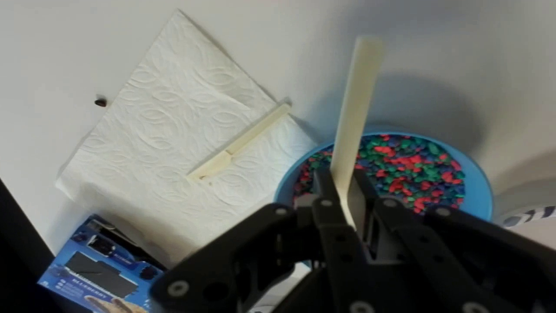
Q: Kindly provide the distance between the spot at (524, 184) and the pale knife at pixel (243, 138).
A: about 271 mm
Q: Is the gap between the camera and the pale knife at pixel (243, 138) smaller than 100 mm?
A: no
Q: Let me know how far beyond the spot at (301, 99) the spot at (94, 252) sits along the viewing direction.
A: about 105 mm
